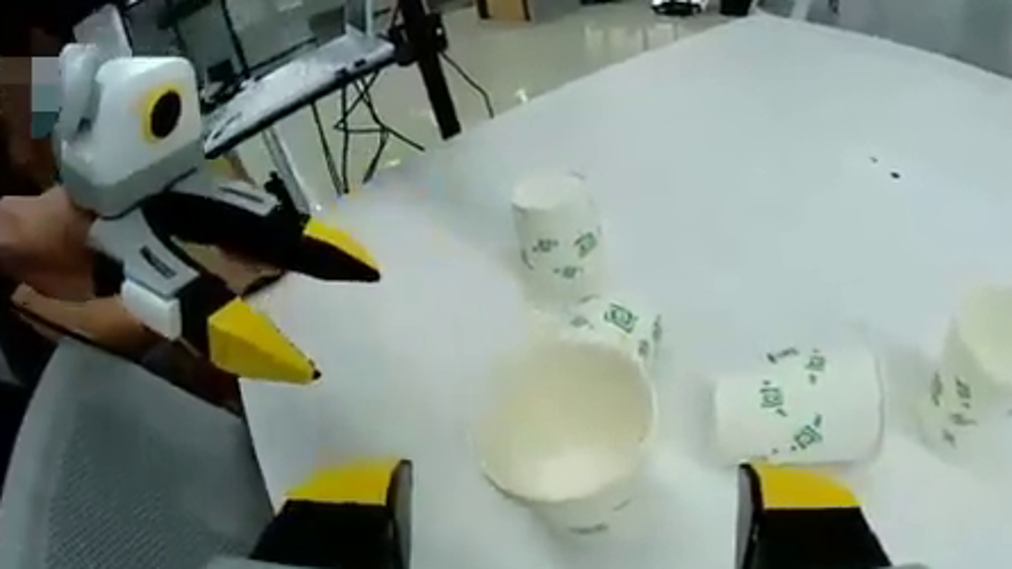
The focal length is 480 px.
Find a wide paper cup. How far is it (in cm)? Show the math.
Location: (556, 217)
Edge pixels: (520, 245), (601, 232)
Size in pixels = √((601 − 520)² + (245 − 232)²) = 82 px
Physical size ≈ 5.7 cm
Depth = focal length × physical size ÷ size in pixels = 480 × 5.7 ÷ 82 = 33.4 cm
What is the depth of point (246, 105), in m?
0.542
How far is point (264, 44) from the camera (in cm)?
440.9
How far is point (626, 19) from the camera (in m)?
4.166
